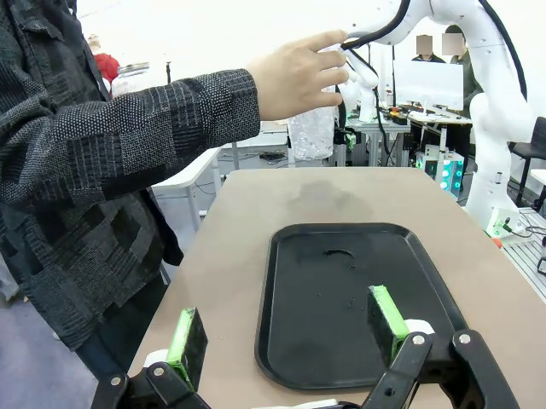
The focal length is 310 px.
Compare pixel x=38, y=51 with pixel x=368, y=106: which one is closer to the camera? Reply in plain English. Pixel x=38, y=51 is closer.
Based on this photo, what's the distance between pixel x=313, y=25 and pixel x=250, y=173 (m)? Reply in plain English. The distance is about 2.910 metres.
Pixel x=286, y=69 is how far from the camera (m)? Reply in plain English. The depth is 0.288 metres.
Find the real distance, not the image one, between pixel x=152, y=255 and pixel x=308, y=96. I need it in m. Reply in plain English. About 0.376 metres, straight-line.
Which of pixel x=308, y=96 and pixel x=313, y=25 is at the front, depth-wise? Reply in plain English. Pixel x=308, y=96 is closer to the camera.
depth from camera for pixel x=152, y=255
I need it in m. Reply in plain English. About 0.509 metres from the camera.
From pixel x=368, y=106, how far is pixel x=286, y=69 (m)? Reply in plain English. 2.216 metres
